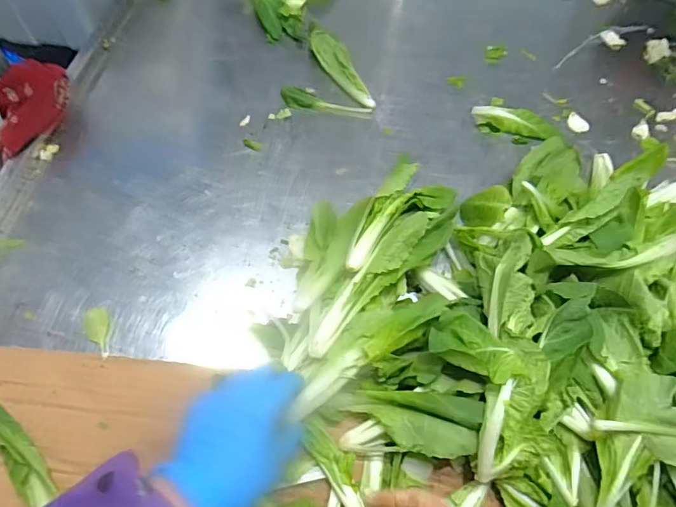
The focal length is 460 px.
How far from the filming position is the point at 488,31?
0.737 meters

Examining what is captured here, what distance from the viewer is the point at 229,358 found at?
0.464m

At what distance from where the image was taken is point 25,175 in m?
0.548

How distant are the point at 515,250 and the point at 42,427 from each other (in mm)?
464

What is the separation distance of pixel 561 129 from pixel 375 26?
1.083ft

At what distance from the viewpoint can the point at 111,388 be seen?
1.439 ft

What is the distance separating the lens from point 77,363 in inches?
17.52

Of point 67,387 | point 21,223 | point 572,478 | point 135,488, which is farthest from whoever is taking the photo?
point 21,223

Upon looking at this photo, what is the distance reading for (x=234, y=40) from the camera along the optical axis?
2.330 ft

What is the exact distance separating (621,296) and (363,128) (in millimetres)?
363

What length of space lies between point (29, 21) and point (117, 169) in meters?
0.549

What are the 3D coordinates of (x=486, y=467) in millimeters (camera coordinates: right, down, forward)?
(122, 175, 379)

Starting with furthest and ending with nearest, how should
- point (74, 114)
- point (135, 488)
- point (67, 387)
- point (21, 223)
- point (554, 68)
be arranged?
1. point (554, 68)
2. point (74, 114)
3. point (21, 223)
4. point (67, 387)
5. point (135, 488)

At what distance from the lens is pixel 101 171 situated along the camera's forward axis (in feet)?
1.868

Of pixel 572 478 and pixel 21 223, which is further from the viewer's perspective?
pixel 21 223

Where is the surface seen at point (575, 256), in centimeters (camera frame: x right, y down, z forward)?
(23.6, 0.3, 46.1)

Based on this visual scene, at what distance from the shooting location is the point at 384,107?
2.103 feet

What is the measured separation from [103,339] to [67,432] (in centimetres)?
8.9

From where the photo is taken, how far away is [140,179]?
1.852 ft

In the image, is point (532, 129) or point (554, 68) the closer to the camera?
point (532, 129)

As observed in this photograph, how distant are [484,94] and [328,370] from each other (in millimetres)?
470

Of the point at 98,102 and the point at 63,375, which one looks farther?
the point at 98,102

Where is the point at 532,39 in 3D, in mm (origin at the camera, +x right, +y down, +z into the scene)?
(307, -338, 728)
